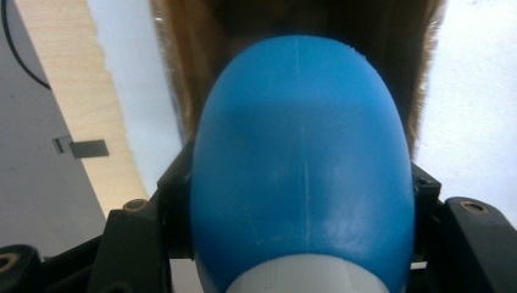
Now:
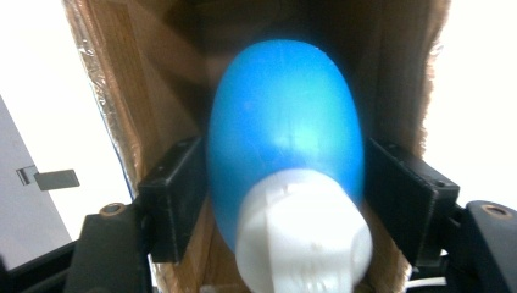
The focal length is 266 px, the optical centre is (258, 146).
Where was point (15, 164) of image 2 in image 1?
[52, 133]
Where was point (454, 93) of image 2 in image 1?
[465, 79]
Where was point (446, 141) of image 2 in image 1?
[455, 126]
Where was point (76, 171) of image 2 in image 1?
[106, 141]
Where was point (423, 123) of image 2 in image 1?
[421, 86]
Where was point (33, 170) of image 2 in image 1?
[68, 140]
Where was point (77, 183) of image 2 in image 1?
[107, 153]
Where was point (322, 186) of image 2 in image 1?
moved
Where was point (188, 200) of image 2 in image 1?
on the gripper
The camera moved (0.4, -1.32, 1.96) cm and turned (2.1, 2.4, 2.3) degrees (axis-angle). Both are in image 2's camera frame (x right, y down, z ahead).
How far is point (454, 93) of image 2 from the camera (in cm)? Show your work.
Same point in image 1: (465, 79)
Lens distortion: small
Corrected for the turn = (465, 79) rotated by (-2.1, -2.4, -2.3) degrees = (443, 83)
Disparity in x = 443 - 454 = -11 px
Pixels from centre = 443 - 258 = 185 px
Depth = (focal length * move right - pixels from centre * move ahead) / disparity = (266 * 0.4 - 185 * 1.96) / (-11) = (106.4 - 362.6) / (-11) = -256.2 / (-11) = 23.3 cm
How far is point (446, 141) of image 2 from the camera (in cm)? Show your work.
Same point in image 1: (455, 126)
Lens distortion: small
Corrected for the turn = (455, 126) rotated by (-2.1, -2.4, -2.3) degrees = (437, 129)
Disparity in y = 129 - 141 = -12 px
Pixels from centre = 129 - 146 = -17 px
Depth = (focal length * move down - pixels from centre * move ahead) / disparity = (266 * (-1.32) - (-17) * 1.96) / (-12) = (-351.12 - (-33.32)) / (-12) = -317.8 / (-12) = 26.5 cm
